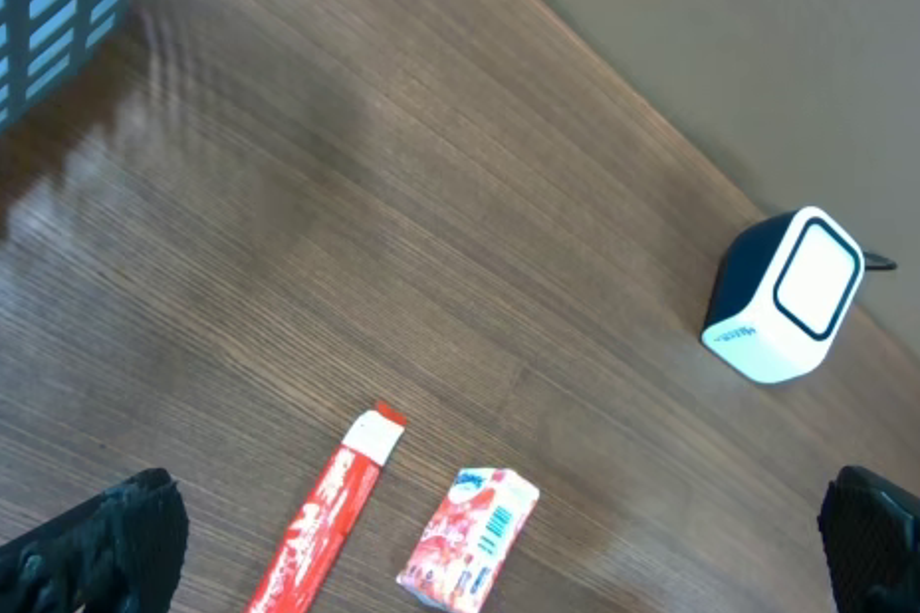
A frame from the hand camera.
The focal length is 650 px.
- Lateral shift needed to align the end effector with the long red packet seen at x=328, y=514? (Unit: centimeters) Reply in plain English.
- The lateral offset of the long red packet seen at x=328, y=514 from the gripper fingertips is 9.2 centimeters to the left.
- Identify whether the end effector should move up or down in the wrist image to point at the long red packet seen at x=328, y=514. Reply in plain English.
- Seen from the hand camera, aiming at the long red packet seen at x=328, y=514 calls for a shift down.
